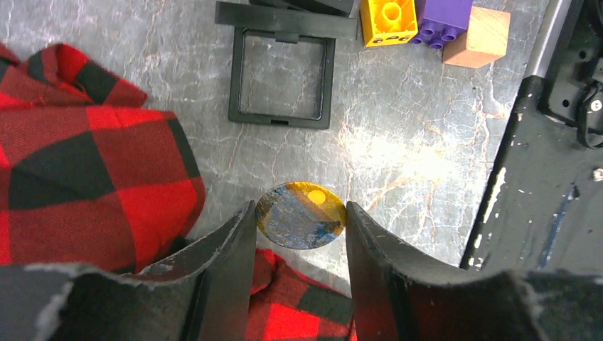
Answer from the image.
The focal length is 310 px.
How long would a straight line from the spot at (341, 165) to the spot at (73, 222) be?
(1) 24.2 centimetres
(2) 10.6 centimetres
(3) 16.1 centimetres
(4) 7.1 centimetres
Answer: 3
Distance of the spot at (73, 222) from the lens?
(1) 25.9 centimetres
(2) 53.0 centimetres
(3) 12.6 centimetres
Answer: 3
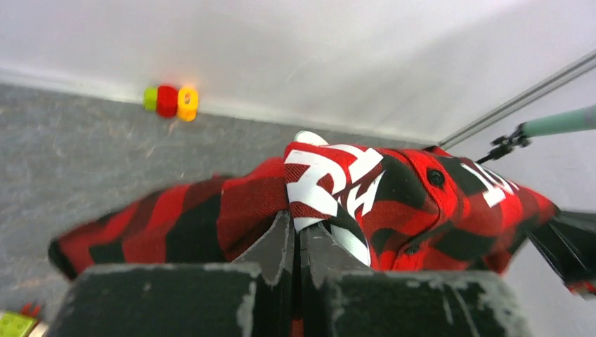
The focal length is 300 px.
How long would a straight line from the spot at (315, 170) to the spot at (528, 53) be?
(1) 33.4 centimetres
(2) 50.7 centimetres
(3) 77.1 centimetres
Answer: 3
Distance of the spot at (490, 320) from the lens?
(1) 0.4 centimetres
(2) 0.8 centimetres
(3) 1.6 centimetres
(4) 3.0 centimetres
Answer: 4
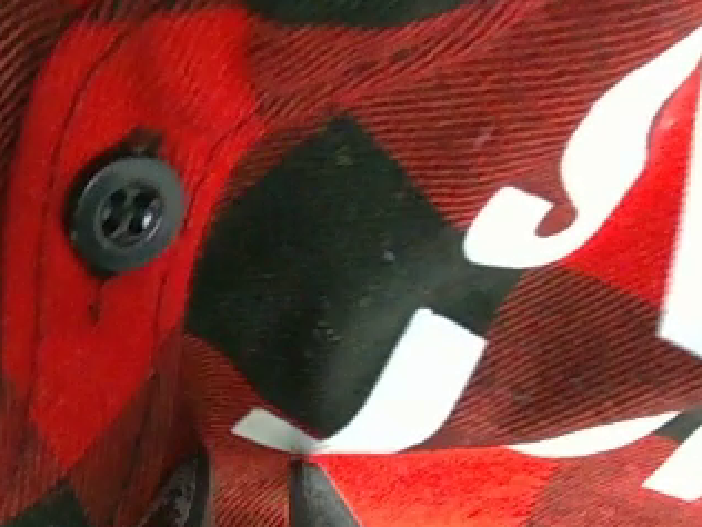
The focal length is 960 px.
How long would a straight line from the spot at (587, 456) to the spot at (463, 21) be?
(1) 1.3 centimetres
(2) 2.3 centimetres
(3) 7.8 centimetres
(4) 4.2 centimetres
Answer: 3
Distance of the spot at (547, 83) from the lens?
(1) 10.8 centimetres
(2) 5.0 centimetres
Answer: 1
